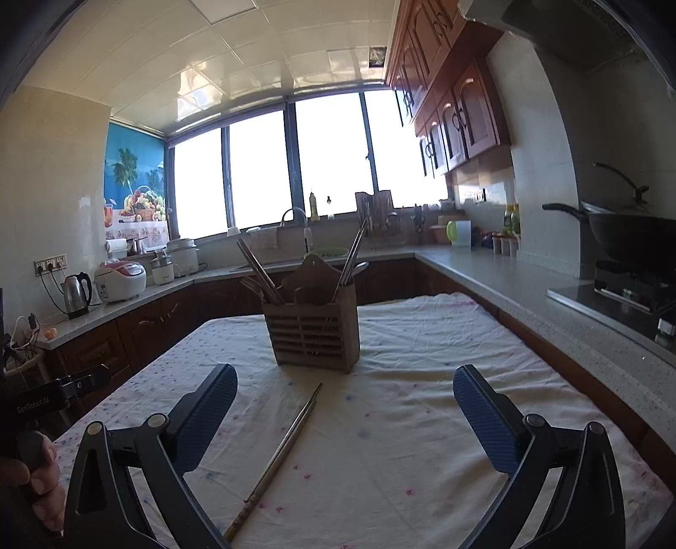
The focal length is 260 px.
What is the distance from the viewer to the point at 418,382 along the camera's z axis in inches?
13.53

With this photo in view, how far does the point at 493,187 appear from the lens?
1.30 metres

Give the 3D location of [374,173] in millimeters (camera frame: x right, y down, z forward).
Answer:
(263, -973, 2010)

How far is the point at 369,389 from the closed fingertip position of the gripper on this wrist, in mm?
244

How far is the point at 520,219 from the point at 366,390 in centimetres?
88.2

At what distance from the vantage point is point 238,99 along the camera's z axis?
1.77m

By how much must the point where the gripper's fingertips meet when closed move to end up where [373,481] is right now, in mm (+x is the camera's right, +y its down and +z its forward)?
(26, 141, 63)

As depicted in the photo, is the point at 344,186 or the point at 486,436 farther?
the point at 344,186

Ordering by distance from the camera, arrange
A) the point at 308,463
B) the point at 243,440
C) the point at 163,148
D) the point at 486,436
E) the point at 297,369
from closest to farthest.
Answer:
the point at 486,436
the point at 308,463
the point at 243,440
the point at 297,369
the point at 163,148

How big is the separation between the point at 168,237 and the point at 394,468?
2690 mm

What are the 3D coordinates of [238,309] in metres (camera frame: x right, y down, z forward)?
(-0.661, 0.122, 1.556)

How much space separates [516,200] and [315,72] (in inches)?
69.50

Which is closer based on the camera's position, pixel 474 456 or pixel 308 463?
pixel 474 456

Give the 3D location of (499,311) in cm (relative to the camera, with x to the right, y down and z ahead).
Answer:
(35.8, 4.9, 52.2)

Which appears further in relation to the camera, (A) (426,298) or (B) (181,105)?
(B) (181,105)

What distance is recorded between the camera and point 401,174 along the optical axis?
2.00m

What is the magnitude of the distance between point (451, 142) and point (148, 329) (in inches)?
76.08

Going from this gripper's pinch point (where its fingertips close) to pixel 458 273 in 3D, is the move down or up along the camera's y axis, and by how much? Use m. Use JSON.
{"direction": "up", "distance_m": 0.088}

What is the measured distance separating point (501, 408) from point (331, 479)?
203mm

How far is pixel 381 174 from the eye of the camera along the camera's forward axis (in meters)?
2.02

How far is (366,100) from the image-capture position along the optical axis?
1.86 meters

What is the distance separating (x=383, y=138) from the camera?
1.95 metres

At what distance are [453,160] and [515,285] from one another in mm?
969

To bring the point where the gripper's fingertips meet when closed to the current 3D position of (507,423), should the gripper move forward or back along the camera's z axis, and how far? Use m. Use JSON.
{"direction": "back", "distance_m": 0.068}

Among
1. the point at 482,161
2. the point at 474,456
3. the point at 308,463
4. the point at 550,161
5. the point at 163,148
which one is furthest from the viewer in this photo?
the point at 163,148

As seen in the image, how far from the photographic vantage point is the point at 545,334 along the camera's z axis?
0.33 m

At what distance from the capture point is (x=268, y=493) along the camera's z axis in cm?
18.2
